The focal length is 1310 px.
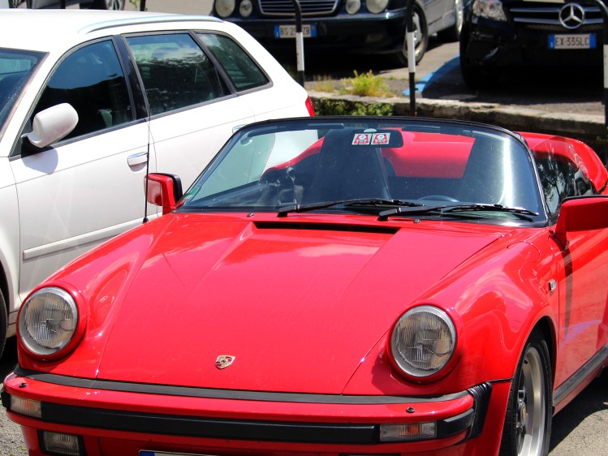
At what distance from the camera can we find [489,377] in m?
4.27

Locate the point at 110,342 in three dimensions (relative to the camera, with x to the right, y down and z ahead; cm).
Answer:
(-66, 39, 450)

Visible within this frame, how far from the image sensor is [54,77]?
6578 mm

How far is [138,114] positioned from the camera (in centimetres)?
699

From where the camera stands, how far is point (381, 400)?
412 centimetres

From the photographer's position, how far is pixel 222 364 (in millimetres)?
4299

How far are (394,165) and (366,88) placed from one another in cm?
707

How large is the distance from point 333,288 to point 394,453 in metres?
0.72

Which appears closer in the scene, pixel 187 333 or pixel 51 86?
pixel 187 333

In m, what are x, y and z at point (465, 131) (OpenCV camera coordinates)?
(0.69, -0.41, 5.58)

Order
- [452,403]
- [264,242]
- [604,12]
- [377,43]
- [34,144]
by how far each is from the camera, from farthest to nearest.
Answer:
[377,43] > [604,12] > [34,144] > [264,242] > [452,403]

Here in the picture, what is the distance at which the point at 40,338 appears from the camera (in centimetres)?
455

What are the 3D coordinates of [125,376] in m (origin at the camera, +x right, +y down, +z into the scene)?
(-0.59, 0.49, 4.34)

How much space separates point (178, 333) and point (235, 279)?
0.35 meters

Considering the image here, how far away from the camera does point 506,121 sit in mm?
11410

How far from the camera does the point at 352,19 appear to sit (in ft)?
43.6

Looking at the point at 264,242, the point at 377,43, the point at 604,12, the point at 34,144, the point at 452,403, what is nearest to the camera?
the point at 452,403

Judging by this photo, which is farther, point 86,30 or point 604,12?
point 604,12

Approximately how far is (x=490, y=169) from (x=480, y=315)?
1.20 metres

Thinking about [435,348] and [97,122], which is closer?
[435,348]

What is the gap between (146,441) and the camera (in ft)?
13.9

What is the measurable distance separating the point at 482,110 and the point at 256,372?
24.9ft

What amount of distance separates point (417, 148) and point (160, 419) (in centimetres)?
189
